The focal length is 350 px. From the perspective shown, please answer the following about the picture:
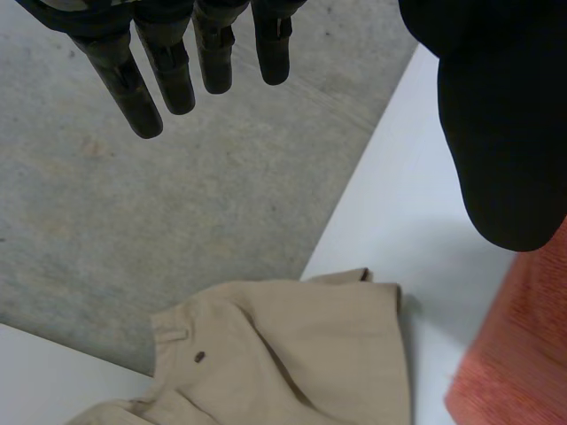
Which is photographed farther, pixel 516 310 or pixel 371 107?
pixel 371 107

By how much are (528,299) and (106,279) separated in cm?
58.3

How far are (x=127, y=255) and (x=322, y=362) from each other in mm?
420

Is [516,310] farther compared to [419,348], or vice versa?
[419,348]

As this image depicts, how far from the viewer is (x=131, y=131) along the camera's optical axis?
557 millimetres

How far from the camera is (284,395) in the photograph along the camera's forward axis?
0.272 m

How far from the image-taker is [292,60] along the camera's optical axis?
584 millimetres

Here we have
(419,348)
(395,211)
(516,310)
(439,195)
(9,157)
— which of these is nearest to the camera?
(516,310)

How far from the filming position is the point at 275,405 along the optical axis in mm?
272

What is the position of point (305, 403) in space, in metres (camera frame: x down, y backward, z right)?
(0.145, -0.266, 0.016)

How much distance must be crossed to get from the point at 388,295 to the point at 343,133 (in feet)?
1.329

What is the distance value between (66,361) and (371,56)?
71.7cm

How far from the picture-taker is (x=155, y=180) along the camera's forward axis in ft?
1.876

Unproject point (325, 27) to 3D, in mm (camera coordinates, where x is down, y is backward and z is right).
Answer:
(-320, -586, 70)

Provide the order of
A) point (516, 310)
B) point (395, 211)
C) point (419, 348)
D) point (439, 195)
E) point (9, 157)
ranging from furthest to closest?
point (9, 157) → point (395, 211) → point (439, 195) → point (419, 348) → point (516, 310)

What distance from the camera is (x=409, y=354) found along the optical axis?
11.00 inches

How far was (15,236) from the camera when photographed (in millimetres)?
548

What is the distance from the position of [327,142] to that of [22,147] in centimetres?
48.8

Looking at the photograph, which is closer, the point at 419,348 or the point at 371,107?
the point at 419,348

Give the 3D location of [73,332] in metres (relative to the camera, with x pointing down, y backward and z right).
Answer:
(0.198, -0.582, -0.357)

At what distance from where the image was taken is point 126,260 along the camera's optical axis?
58.1cm

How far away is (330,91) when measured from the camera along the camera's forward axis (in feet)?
1.974

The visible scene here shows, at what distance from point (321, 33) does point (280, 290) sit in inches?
17.67
